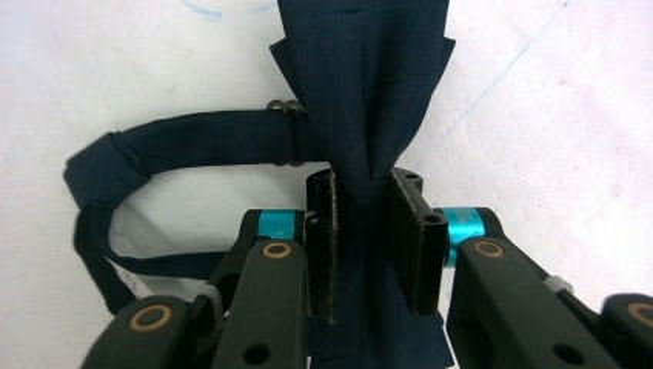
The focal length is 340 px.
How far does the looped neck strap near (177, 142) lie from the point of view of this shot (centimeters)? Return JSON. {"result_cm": 9.4}
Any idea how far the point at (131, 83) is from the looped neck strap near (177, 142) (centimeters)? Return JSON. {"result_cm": 4.0}
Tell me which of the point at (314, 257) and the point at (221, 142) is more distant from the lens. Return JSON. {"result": "point at (221, 142)"}
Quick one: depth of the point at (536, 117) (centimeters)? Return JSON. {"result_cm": 12.2}
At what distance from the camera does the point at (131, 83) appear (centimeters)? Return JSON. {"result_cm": 11.4}
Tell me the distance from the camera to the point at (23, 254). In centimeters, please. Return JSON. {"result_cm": 11.5}
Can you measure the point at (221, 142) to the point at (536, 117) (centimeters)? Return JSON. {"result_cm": 11.2}
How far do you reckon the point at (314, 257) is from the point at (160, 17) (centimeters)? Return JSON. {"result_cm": 10.1}
